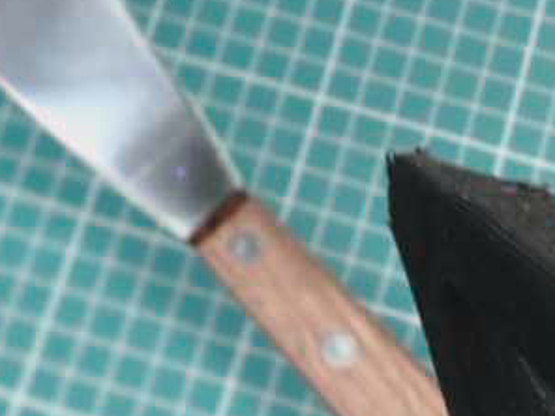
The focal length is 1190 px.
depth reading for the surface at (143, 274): 11.7 inches
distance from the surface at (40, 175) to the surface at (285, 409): 3.3 inches
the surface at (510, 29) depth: 12.4 inches
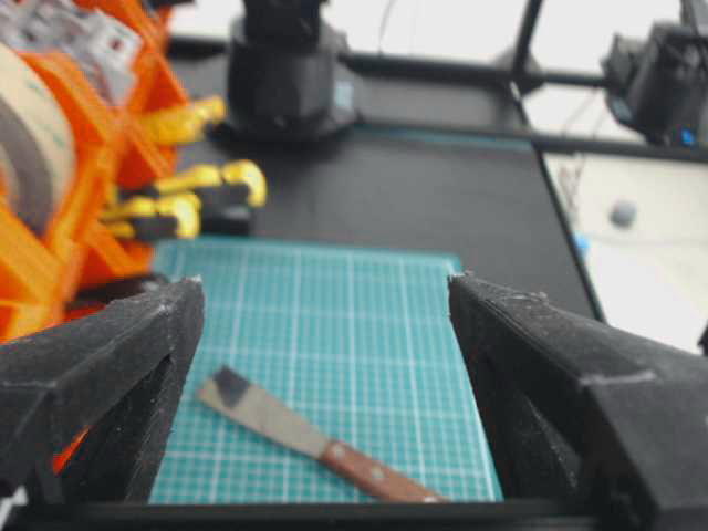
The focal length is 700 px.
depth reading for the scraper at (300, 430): 19.3 inches
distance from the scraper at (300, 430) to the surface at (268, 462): 1.2 inches
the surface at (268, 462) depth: 18.7 inches
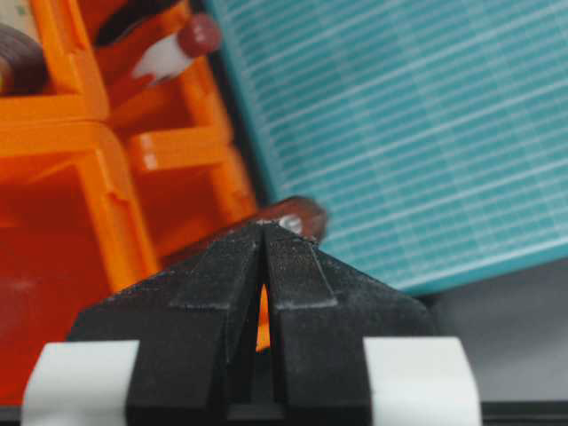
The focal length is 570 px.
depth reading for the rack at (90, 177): 8.5 inches
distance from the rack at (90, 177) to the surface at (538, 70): 12.5 inches
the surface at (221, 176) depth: 12.5 inches
